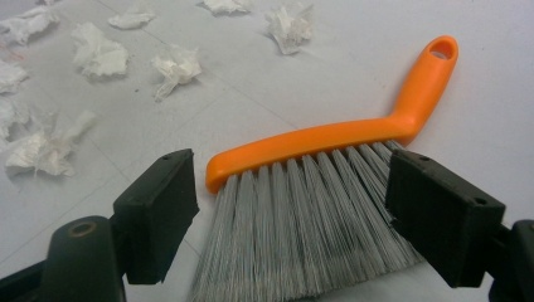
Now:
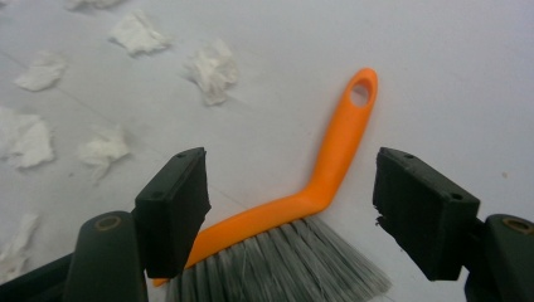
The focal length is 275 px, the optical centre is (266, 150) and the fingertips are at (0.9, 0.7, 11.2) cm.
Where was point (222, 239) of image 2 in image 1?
[282, 150]
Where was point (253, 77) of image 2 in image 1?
[327, 40]
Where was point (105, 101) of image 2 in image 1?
[183, 41]
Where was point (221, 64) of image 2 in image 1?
[299, 22]
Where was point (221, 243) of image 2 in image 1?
[279, 153]
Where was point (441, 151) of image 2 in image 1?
out of view
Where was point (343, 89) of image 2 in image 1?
[421, 51]
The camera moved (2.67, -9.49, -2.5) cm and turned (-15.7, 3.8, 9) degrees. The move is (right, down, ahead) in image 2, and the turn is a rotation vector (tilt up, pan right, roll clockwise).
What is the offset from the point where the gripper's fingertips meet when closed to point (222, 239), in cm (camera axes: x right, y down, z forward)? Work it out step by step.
Match in image 1: (282, 150)
Lens distortion: small
Without the rotation = (282, 150) rotated by (15.7, -3.8, -9) degrees = (258, 72)
Parallax in y = 72 - 239 = -167 px
Pixels from centre = 72 - 150 = -78 px
Depth = (focal length · move down - pixels from centre · move ahead) / parallax = (275 · (-9.49) - (-78) · (-2.5)) / (-167) = (-2609.75 - 195) / (-167) = -2804.75 / (-167) = 16.8 cm
Right of the camera = (x - centre x) · depth / focal length = (222 - 266) · 16.8 / 275 = -2.7 cm
Down from the camera = (y - centre y) · depth / focal length = (239 - 150) · 16.8 / 275 = 5.4 cm
Offset = (right, down, depth) - fingertips = (-2.7, 5.4, 16.8) - (0.9, 0.7, 11.2) = (-3.6, 4.7, 5.6) cm
Would the fingertips close on that exact spot? no
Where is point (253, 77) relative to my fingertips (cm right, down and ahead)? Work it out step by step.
Match in image 1: (327, 40)
Lens distortion: small
Without the rotation = (327, 40) rotated by (15.7, -3.8, -9) degrees = (290, -67)
Parallax in y = -67 - 77 = -144 px
Pixels from centre = -67 - 150 = -217 px
Depth = (focal length · move down - pixels from centre · move ahead) / parallax = (275 · (-9.49) - (-217) · (-2.5)) / (-144) = (-2609.75 - 542.5) / (-144) = -3152.25 / (-144) = 21.9 cm
Right of the camera = (x - centre x) · depth / focal length = (253 - 266) · 21.9 / 275 = -1.0 cm
Down from the camera = (y - centre y) · depth / focal length = (77 - 150) · 21.9 / 275 = -5.8 cm
Offset = (right, down, depth) - fingertips = (-1.0, -5.8, 21.9) - (0.9, 0.7, 11.2) = (-1.9, -6.5, 10.7) cm
Would the fingertips close on that exact spot? no
